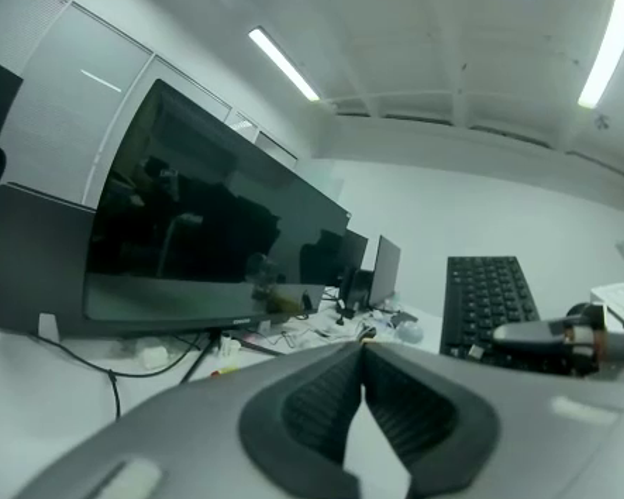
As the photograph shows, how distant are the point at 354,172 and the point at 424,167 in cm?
114.0

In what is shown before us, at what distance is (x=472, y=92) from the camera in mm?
1480

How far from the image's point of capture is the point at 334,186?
11.217ft

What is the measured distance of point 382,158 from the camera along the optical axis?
3087 millimetres

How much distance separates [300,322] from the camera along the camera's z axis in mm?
863

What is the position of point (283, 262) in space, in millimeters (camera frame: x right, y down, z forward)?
(-73, 34, 553)

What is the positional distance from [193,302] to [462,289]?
0.469 metres

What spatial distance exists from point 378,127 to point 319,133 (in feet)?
3.945

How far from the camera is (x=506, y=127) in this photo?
200.5cm

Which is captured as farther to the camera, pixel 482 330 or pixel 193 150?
pixel 193 150

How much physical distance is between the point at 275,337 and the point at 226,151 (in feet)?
1.829

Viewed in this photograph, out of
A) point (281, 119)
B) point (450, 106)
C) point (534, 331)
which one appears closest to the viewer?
point (534, 331)

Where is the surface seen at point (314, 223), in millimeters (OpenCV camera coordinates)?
(7, -74, 599)

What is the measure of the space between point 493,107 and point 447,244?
2154 millimetres

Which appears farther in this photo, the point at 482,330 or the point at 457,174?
the point at 457,174

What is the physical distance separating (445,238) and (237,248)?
264.4 centimetres

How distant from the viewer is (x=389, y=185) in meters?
2.917

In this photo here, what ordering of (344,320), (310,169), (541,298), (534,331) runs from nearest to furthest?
(534,331), (344,320), (541,298), (310,169)

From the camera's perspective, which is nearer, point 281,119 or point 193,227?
point 193,227

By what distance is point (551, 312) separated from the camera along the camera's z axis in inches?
56.87

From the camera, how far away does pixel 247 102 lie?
273.1 centimetres

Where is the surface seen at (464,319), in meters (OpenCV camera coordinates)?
(0.191, 0.094, 0.221)

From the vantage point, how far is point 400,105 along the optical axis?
2.927m
